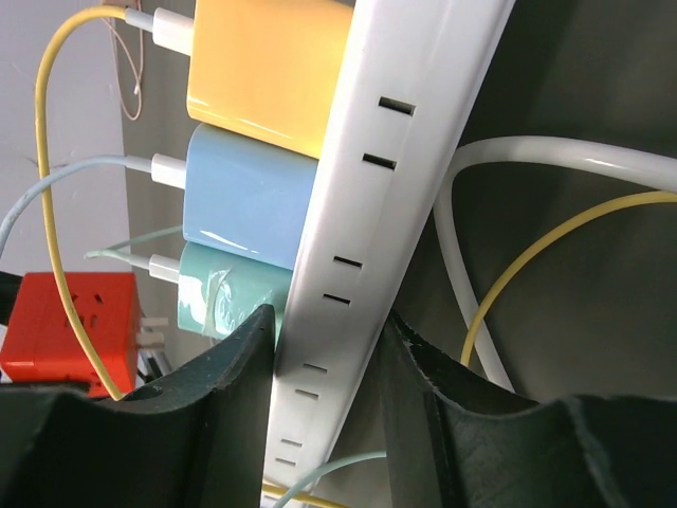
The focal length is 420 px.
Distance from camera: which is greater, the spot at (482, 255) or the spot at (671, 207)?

The spot at (482, 255).

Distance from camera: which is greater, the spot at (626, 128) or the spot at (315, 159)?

The spot at (315, 159).

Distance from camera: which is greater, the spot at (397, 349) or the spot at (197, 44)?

The spot at (197, 44).

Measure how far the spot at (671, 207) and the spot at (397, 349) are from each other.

About 7.8 cm.

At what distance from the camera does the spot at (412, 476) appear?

About 8.3 cm.

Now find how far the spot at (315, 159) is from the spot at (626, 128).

About 8.8 cm.

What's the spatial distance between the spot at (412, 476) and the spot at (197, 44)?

About 12.7 cm.

